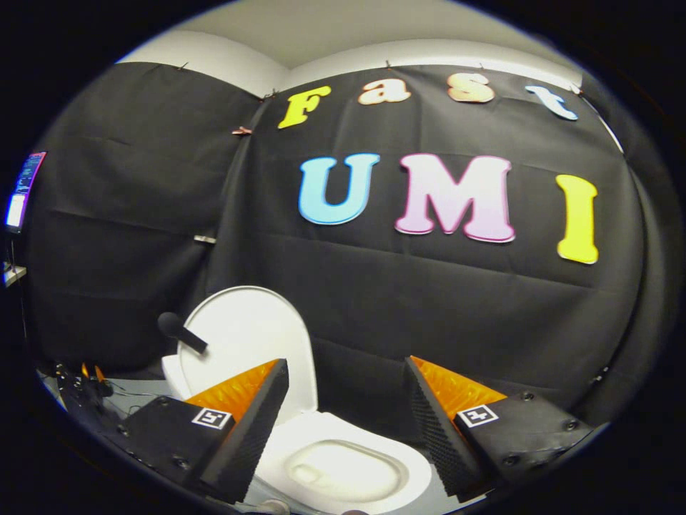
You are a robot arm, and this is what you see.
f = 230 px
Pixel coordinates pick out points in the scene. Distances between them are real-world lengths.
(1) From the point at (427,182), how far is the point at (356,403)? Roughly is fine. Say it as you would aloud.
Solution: ninety-six centimetres
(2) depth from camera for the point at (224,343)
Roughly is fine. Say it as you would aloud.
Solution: forty centimetres
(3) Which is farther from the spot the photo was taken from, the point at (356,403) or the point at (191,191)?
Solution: the point at (191,191)
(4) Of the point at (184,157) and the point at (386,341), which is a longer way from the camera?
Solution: the point at (184,157)
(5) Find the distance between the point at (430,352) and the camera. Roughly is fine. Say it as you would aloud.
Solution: sixty-four centimetres
